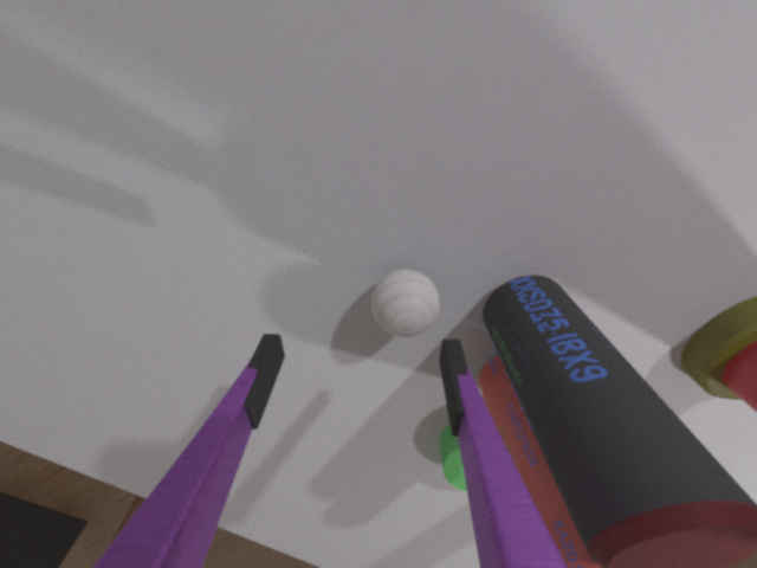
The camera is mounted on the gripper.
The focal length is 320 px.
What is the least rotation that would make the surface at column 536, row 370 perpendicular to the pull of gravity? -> 90°
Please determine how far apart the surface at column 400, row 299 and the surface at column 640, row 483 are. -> 0.11m
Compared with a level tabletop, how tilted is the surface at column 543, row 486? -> 90°
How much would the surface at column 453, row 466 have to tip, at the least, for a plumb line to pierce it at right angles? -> 0°
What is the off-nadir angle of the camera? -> 33°
